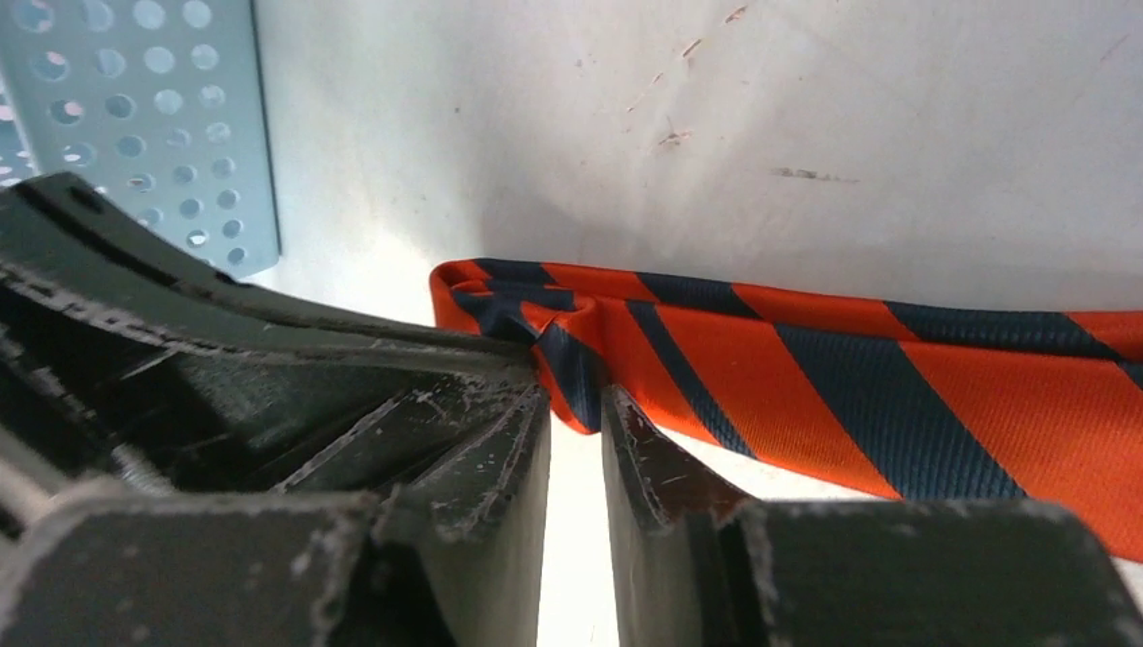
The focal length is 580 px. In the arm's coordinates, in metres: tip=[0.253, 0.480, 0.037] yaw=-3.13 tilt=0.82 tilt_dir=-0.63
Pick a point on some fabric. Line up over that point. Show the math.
Fabric: pixel (906, 401)
Going straight down, the gripper lands at: (587, 385)
Offset right in the image ≈ 0.071 m
Offset up in the image ≈ 0.018 m, ignoring height (the point only appears below the landing spot because of the viewpoint)
Image right, in the arm's axes = (cos(yaw), sin(yaw)) = (cos(-3.13), sin(-3.13)) = (-1.000, -0.012)
Image up, in the arm's axes = (-sin(yaw), cos(yaw)) = (0.012, -1.000)
Move = offset right * image right + offset up * image up = 0.071 * (-1.000, -0.012) + 0.018 * (0.012, -1.000) = (-0.071, -0.019) m
Target = tip + move = (0.253, 0.480) + (-0.071, -0.019) = (0.182, 0.461) m
Distance to move = sqrt((-0.071)^2 + (-0.019)^2) = 0.073 m
Lined up before the move (within 0.02 m)? 0.073 >= 0.02, so no
